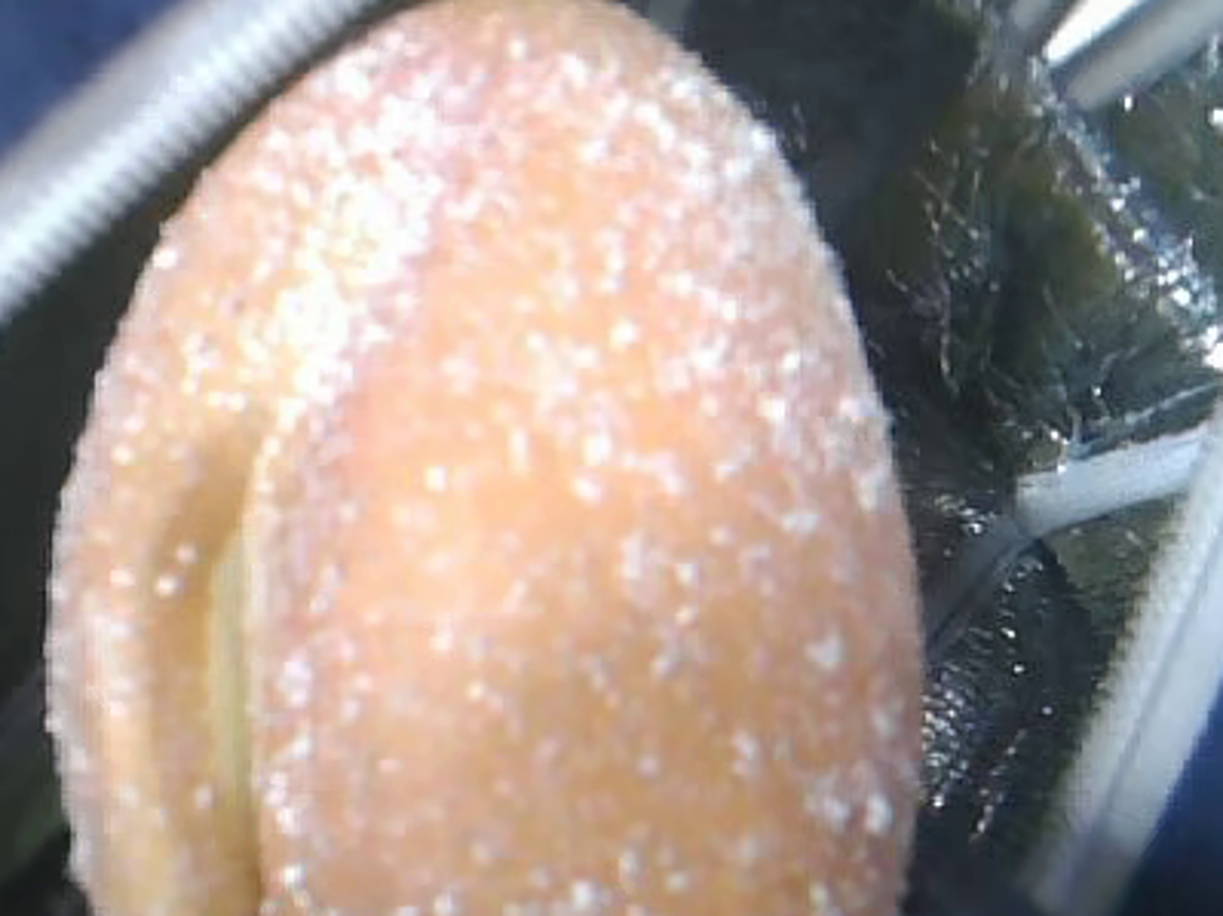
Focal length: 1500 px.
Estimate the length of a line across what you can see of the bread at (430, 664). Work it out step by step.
Real size ≈ 5.0 cm
Edge pixels: (50, 664), (918, 664)
Size in the image = 918 - 50 = 868 px
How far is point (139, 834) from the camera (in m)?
0.085
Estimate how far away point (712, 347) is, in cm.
7.9
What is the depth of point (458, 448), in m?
0.076
